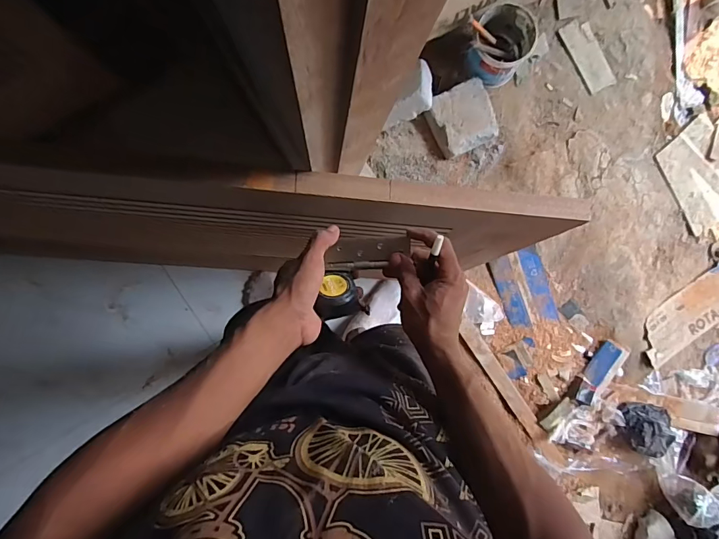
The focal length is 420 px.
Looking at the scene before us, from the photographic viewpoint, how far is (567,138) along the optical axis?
4.486 ft

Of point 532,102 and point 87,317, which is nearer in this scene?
point 87,317

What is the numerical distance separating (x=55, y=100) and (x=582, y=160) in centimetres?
156.6

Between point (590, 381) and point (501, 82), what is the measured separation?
3.453 feet

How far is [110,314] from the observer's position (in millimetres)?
1269

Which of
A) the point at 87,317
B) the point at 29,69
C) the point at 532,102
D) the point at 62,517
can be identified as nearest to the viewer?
the point at 62,517

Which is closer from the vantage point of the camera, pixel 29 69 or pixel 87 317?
pixel 29 69

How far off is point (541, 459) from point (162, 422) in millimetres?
1388

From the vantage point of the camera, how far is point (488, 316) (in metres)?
1.418

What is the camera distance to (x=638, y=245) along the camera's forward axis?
1423 millimetres

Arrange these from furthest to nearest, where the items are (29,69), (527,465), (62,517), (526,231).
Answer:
(29,69)
(526,231)
(527,465)
(62,517)

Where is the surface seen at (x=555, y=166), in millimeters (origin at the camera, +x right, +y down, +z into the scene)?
(646, -337, 1354)

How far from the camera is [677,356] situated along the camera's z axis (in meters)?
1.415

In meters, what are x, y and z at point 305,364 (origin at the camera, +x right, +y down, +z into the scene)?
(-0.060, 0.108, 0.481)

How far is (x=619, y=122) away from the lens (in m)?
1.416

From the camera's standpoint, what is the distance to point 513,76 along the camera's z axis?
1355 mm

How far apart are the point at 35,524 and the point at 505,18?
4.809 feet

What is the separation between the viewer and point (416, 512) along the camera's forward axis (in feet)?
0.867

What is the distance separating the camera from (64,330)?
124.3 centimetres

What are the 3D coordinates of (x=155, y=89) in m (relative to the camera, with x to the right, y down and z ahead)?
(-0.615, -0.545, 1.316)

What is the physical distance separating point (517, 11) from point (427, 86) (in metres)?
0.325

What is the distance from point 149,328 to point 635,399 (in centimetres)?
162.3

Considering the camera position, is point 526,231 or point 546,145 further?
point 546,145
